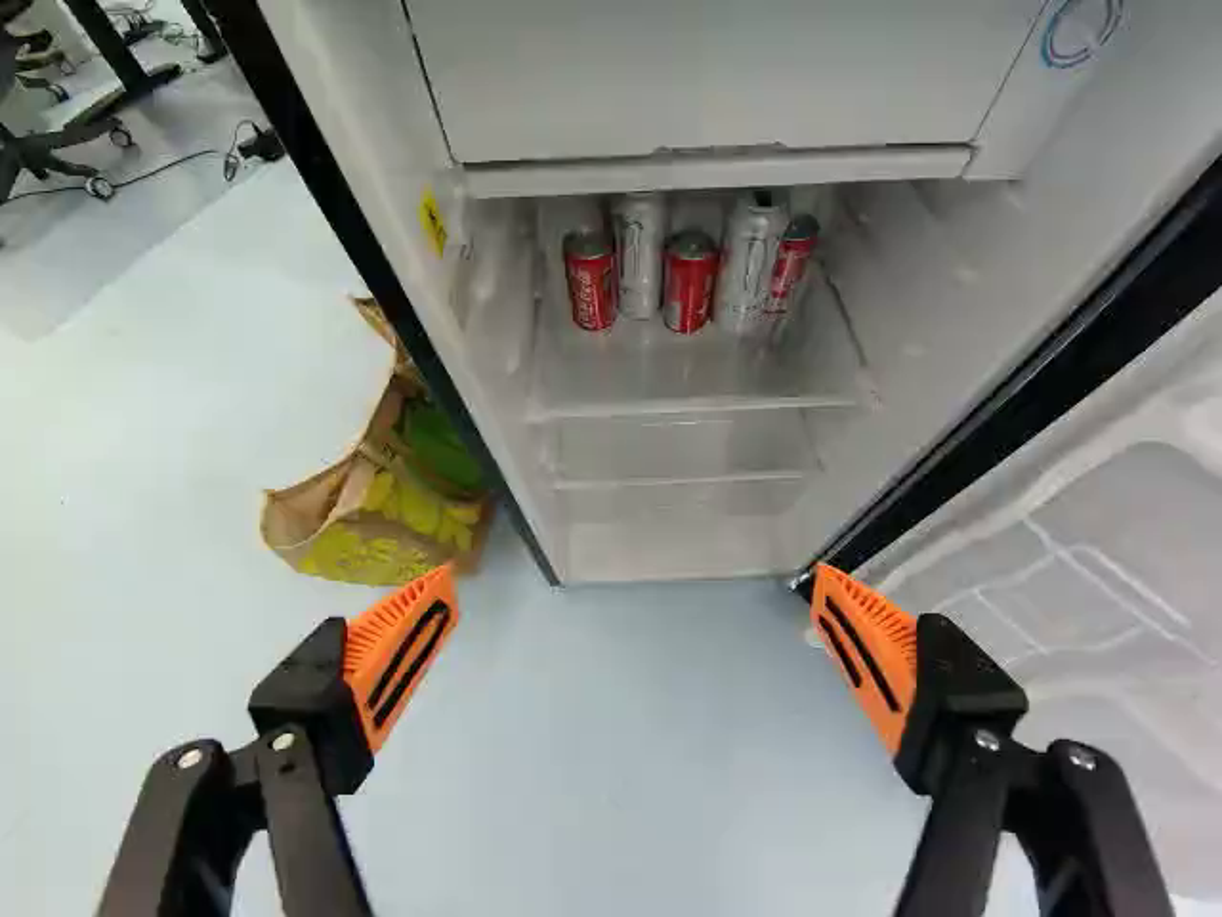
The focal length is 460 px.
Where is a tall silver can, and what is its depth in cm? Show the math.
Position in the image: (757, 220)
Edges: (722, 258), (771, 266)
Size in the image = √((771 − 722)² + (266 − 258)²) = 50 px
Physical size ≈ 5.2 cm
Distance = focal length × physical size ÷ size in the image = 460 × 5.2 ÷ 50 = 47.8 cm
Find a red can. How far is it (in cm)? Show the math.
Position in the image: (690, 249)
Edges: (665, 279), (712, 283)
Size in the image = √((712 − 665)² + (283 − 279)²) = 47 px
Physical size ≈ 5.3 cm
Distance = focal length × physical size ÷ size in the image = 460 × 5.3 ÷ 47 = 51.9 cm
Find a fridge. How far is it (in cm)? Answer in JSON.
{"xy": [974, 428], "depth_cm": 39.3}
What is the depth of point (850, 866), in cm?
61.8
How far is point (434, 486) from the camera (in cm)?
76.1
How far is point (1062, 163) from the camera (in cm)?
27.5
